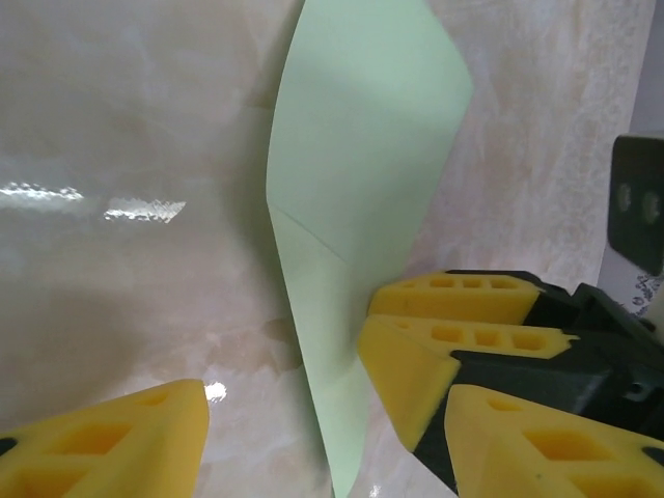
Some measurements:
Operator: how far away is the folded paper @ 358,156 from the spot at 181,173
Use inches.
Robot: About 2.6 inches
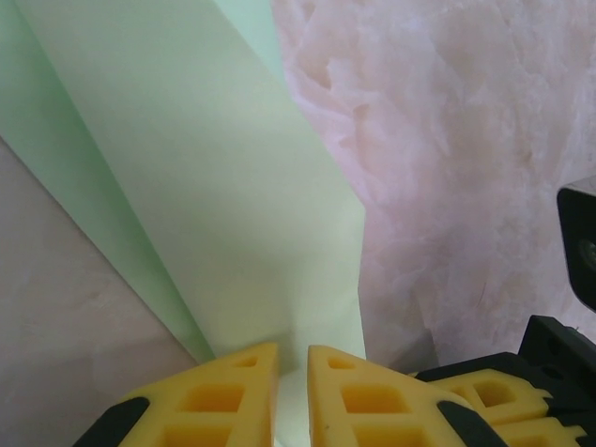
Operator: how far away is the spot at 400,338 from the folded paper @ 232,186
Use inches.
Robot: About 3.6 inches
